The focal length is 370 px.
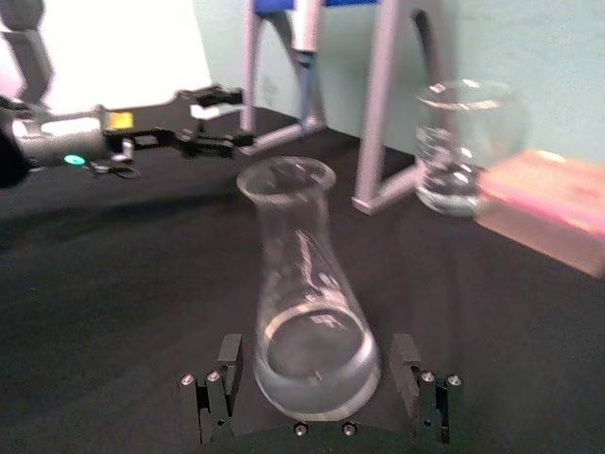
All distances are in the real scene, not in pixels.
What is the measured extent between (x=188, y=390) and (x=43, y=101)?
33.5 centimetres

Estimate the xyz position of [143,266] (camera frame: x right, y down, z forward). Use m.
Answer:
(-0.166, 0.041, 0.393)

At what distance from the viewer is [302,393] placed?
20.6 centimetres

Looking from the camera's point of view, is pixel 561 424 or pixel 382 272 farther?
pixel 382 272

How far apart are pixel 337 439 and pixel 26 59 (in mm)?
361

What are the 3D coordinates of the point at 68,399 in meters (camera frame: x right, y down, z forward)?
(-0.167, 0.125, 0.266)

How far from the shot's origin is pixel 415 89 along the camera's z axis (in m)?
0.493

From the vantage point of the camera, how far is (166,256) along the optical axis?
40.1 centimetres

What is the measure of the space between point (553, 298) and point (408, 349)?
0.660 ft

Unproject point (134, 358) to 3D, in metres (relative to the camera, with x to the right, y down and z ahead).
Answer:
(-0.130, 0.103, 0.290)

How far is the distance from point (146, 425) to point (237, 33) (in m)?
0.817

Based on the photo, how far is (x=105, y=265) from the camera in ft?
1.322

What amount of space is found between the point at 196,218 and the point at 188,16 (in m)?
0.774

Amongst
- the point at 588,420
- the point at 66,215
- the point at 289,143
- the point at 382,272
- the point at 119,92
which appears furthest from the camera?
the point at 119,92

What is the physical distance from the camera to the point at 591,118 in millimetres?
340

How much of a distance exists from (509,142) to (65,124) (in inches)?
18.26

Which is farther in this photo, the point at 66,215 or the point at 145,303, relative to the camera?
the point at 66,215

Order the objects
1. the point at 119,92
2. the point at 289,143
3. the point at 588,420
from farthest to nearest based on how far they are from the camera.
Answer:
the point at 119,92
the point at 289,143
the point at 588,420

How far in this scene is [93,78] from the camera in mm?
935

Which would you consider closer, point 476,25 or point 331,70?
point 476,25

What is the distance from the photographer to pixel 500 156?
14.42 inches

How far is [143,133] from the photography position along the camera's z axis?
374 mm

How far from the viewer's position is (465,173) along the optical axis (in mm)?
369
